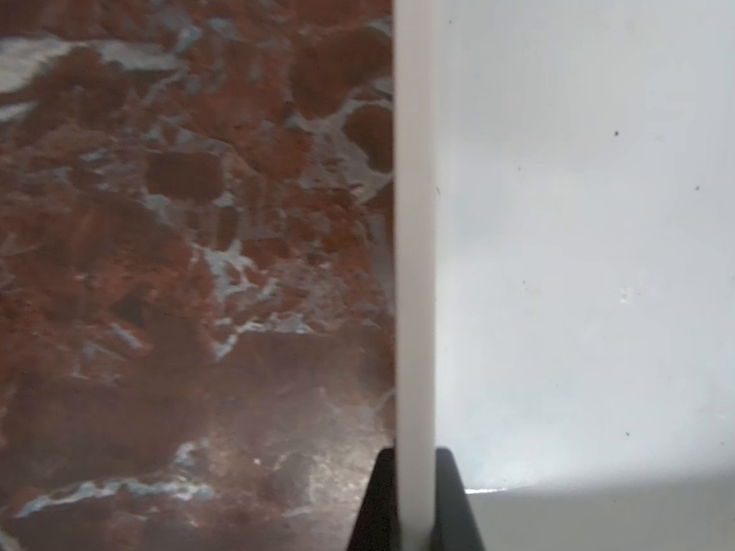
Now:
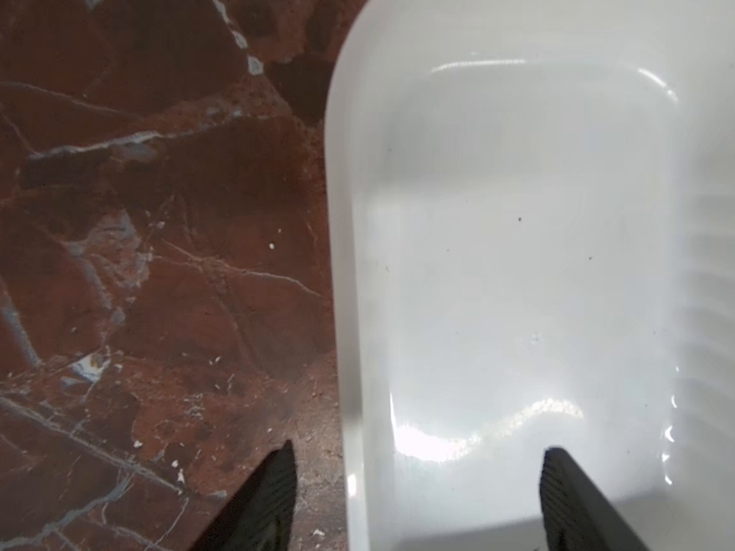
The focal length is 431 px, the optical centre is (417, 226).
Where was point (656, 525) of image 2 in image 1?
out of view
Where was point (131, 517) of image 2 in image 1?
out of view
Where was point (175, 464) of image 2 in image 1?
out of view
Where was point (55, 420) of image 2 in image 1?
out of view
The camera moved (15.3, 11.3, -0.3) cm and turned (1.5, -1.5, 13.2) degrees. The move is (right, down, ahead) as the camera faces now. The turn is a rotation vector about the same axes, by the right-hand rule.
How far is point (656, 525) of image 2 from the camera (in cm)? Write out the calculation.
Same point in image 1: out of view, so can't triangulate
Depth ≈ 20.3 cm
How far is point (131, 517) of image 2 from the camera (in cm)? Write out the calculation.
Same point in image 1: out of view, so can't triangulate
Depth ≈ 16.9 cm
